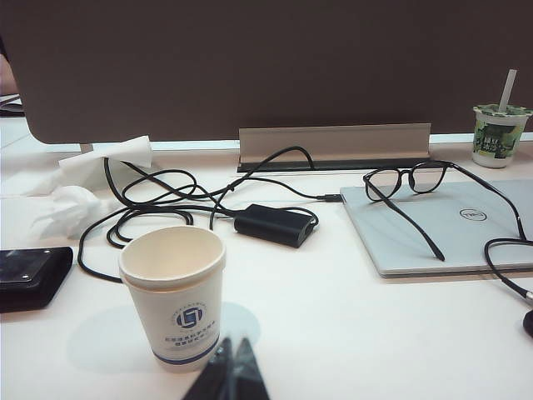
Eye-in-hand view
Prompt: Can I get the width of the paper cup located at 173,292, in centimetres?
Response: 6.4 cm.

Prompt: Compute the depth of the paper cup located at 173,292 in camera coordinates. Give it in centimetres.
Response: 24.7 cm.

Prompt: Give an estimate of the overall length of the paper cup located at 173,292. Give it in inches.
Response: 4.1 in.

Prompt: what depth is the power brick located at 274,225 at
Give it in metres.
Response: 0.456 m.

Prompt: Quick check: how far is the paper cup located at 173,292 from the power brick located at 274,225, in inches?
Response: 8.7 in.

